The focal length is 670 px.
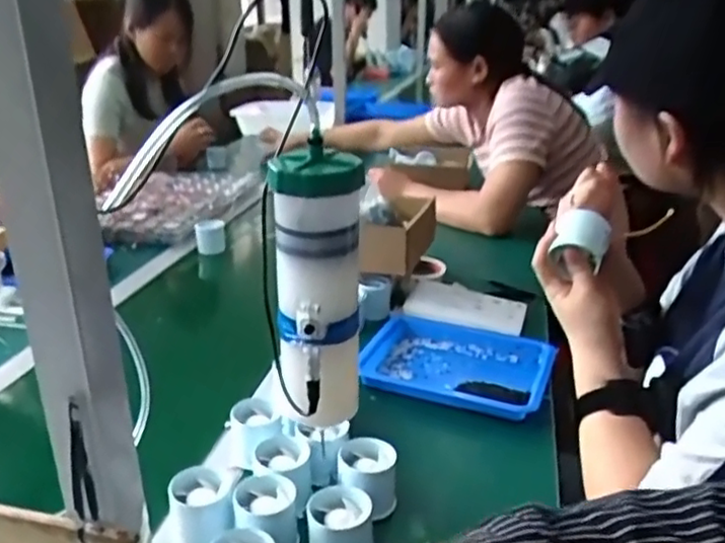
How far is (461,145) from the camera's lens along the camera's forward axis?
196.7 cm

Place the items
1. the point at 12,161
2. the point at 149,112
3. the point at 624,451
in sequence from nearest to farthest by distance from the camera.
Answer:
1. the point at 12,161
2. the point at 624,451
3. the point at 149,112

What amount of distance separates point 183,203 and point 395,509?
1058 millimetres

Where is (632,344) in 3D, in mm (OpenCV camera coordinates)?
(303, 83, 775)

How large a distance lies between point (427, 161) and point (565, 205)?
3.475ft

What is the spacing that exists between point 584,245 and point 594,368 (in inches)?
5.00

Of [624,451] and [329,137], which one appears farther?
[329,137]

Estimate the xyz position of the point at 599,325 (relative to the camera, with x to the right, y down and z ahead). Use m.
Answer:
(0.235, 0.054, 0.680)

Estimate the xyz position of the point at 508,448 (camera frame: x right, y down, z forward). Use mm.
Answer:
(165, 201, 772)

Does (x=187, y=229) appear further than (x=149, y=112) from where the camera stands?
No

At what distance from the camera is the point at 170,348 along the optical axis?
127.4 centimetres

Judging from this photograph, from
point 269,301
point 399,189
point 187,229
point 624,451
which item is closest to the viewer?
point 269,301

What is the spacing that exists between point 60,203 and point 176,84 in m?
1.836

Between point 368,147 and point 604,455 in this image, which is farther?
point 368,147

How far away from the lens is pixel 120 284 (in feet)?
4.104

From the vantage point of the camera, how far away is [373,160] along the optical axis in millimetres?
2123

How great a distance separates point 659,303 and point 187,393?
0.829m

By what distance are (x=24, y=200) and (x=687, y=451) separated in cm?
51.7

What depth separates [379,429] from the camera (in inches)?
30.33

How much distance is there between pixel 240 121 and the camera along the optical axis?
2416 millimetres

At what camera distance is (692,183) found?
63.3cm

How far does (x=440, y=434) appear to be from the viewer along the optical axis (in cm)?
77.2

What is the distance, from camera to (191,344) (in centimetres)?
129.2
